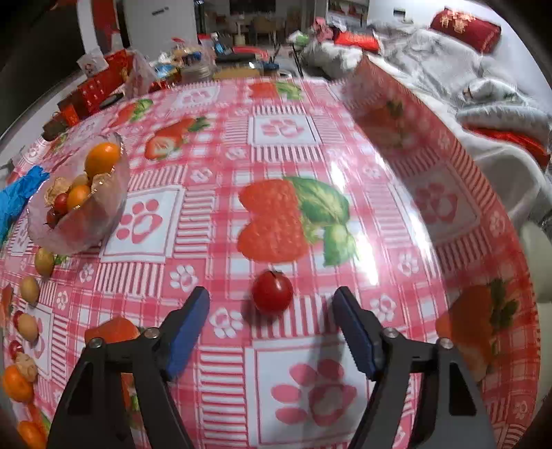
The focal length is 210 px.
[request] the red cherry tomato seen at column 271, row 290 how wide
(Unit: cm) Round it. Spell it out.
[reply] Two centimetres
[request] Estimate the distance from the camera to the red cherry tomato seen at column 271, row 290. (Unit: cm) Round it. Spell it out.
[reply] Eleven centimetres
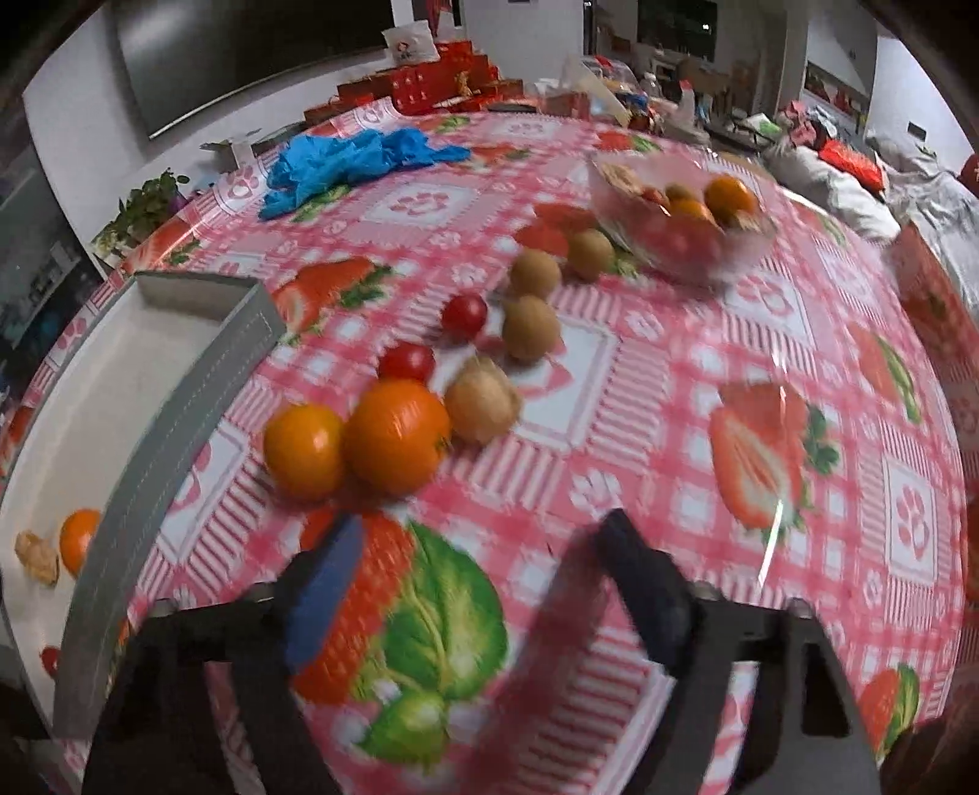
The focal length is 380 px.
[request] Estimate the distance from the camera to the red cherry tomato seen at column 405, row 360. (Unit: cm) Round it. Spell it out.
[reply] Fourteen centimetres
